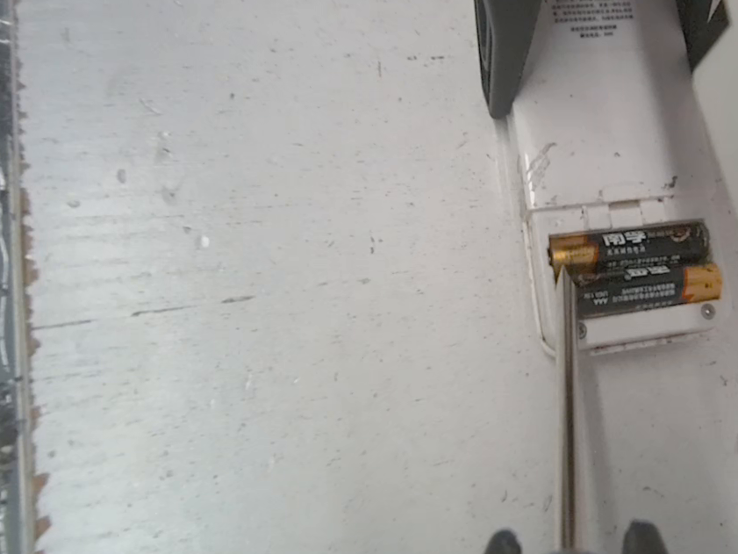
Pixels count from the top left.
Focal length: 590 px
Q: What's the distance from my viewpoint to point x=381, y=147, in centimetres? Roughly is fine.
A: 17 cm
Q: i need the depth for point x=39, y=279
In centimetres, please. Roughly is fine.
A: 16 cm
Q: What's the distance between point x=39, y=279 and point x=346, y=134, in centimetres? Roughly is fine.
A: 7 cm
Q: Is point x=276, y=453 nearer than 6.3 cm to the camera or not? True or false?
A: false
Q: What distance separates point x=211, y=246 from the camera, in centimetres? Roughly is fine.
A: 16 cm
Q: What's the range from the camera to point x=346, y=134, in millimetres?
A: 167 mm
